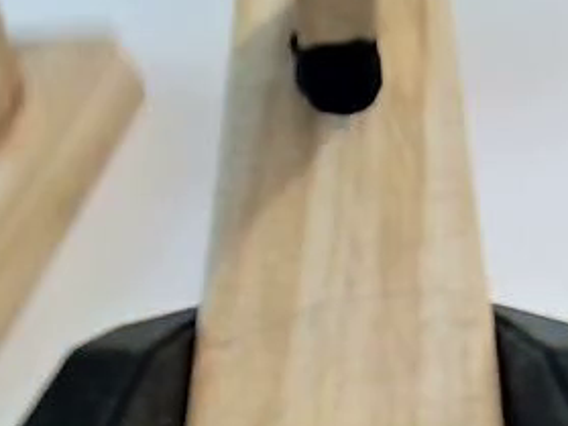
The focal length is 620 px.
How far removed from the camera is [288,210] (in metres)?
0.095

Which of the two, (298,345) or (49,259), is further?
(49,259)

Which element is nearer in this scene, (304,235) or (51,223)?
(304,235)

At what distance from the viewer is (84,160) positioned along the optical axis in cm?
20.3

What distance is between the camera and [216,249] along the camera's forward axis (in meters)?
0.094

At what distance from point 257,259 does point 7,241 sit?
113 mm

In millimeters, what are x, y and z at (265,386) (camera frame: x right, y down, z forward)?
(-2, 23, 80)

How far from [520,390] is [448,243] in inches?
0.98

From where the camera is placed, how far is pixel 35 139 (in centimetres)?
19.6

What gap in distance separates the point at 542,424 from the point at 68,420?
52mm

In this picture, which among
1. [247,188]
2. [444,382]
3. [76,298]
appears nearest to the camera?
[444,382]

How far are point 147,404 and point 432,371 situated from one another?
0.119ft

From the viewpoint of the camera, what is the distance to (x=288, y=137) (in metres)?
0.102

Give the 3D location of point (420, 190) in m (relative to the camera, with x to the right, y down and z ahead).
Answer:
(0.021, -0.003, 0.095)

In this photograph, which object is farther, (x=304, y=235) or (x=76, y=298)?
(x=76, y=298)

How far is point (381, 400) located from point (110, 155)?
0.162 m

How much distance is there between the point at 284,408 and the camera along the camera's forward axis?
7.7 centimetres

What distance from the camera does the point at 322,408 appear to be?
7.6 centimetres

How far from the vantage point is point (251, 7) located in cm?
12.2

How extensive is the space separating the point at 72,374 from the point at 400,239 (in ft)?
0.158

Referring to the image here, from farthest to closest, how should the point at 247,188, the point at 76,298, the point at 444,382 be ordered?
the point at 76,298 → the point at 247,188 → the point at 444,382

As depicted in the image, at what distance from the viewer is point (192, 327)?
0.290 feet

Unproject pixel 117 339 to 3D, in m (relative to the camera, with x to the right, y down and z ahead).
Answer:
(-0.022, 0.017, 0.081)
